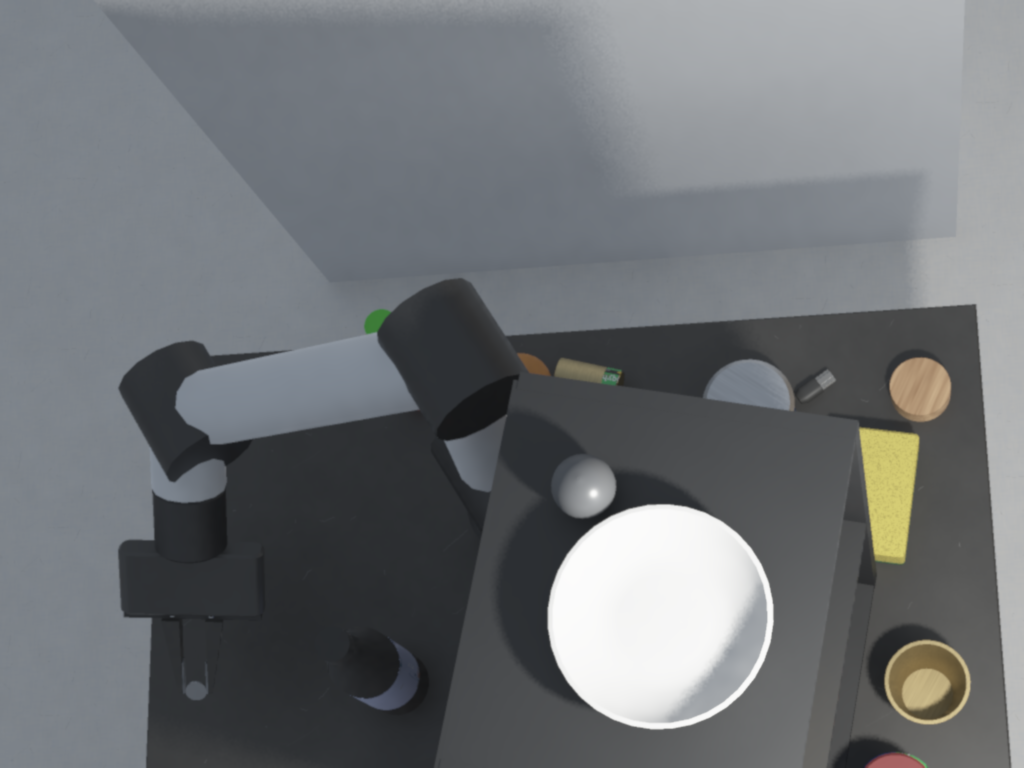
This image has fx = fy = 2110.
Question: Could you work out the distance between the cup at <927, 682> and the ball at <583, 486> (feet)? No need to be exact.
Answer: 2 feet

Question: What distance is the cup at <927, 682> from the camera at (feet)? No need to be exact.
Answer: 6 feet

Question: Which of the cylinder at <920, 389> and the ball at <583, 486> is at the greater distance from the camera?
Answer: the cylinder

Question: Given the coin at <196, 690> and the spot at pixel <1011, 609>, return the one farther from the camera.
Answer: the spot at pixel <1011, 609>

Question: Depth of the spot at pixel <433, 745> from the viewer (feet)? No need to be exact.
Answer: 6 feet

Question: please estimate depth for the spot at pixel <769, 307>
Use feet. No need to be exact.
Answer: 9 feet

Question: does the spot at pixel <365, 687> sit closer to the lens than the spot at pixel <626, 744> does
Answer: no

